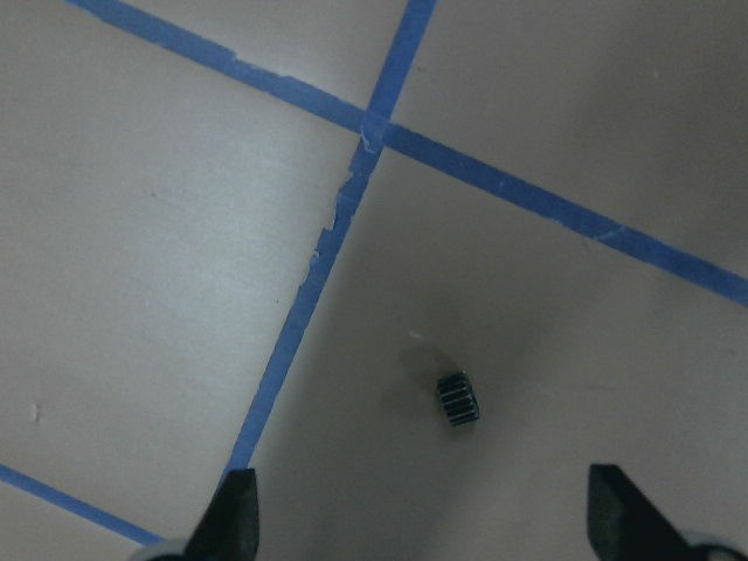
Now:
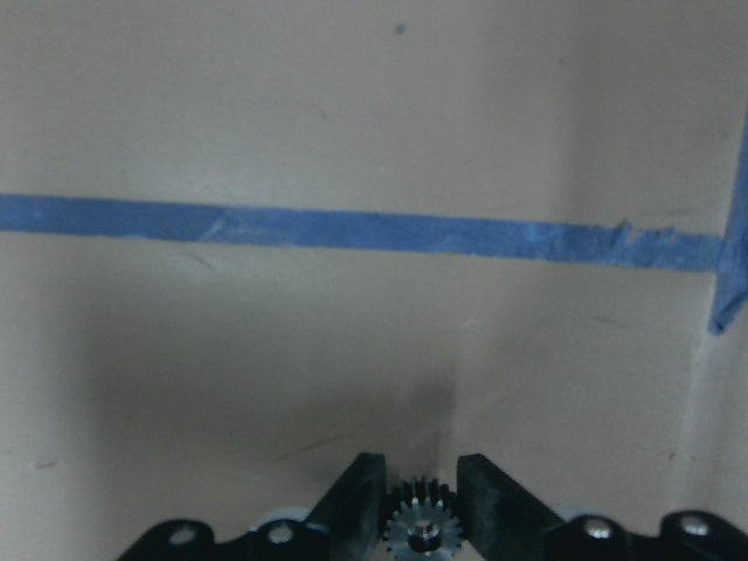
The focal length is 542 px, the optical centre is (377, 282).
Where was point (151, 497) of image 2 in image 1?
[474, 380]
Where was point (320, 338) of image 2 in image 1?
[636, 325]
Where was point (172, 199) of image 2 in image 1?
[592, 207]
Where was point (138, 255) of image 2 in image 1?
[551, 233]
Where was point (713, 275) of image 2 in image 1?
out of view
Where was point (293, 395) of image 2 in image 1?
[600, 353]
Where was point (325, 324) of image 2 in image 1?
[644, 318]
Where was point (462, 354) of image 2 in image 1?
[718, 368]
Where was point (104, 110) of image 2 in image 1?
[580, 138]
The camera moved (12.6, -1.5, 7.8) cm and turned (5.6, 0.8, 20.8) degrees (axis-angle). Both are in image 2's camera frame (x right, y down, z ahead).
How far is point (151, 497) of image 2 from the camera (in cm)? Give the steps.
Same point in image 1: (474, 380)
Lens distortion: small
With the camera's turn undone = (474, 380) rotated by (-5.6, -0.8, -20.8) degrees = (507, 394)
Disparity in x = 507 − 151 = 356 px
Pixels from centre = 507 − 377 = 130 px
Depth = (focal length × move right − pixels from centre × move ahead) ÷ disparity = (542 × 12.6 − 130 × 7.8) ÷ 356 = (6829.2 − 1014) ÷ 356 = 5815.2 ÷ 356 = 16.3 cm
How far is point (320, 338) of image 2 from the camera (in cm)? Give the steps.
Same point in image 1: (636, 325)
Lens distortion: small
With the camera's turn undone = (636, 325) rotated by (-5.6, -0.8, -20.8) degrees = (636, 283)
Disparity in x = 636 − 320 = 316 px
Pixels from centre = 636 − 377 = 259 px
Depth = (focal length × move right − pixels from centre × move ahead) ÷ disparity = (542 × 12.6 − 259 × 7.8) ÷ 316 = (6829.2 − 2020.2) ÷ 316 = 4809 ÷ 316 = 15.2 cm
